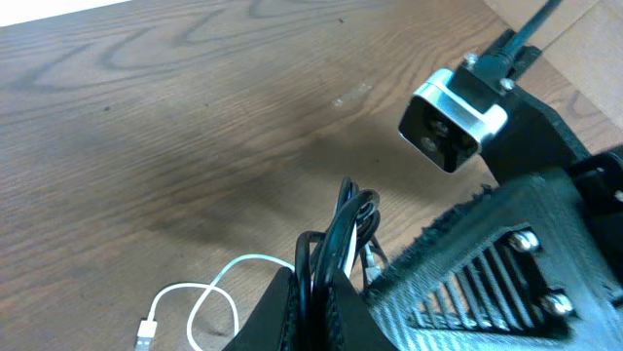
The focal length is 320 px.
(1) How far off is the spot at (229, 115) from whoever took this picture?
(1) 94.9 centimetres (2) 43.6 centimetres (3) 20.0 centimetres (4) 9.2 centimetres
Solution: (2) 43.6 centimetres
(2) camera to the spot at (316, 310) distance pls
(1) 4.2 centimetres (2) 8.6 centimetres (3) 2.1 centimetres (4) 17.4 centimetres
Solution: (2) 8.6 centimetres
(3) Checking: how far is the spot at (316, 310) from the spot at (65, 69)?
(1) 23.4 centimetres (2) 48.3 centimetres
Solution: (2) 48.3 centimetres
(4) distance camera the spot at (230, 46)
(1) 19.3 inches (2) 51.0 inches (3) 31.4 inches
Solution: (1) 19.3 inches
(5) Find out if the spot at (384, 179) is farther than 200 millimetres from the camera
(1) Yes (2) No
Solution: (1) Yes
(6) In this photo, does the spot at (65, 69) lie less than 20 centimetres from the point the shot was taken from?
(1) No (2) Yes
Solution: (1) No
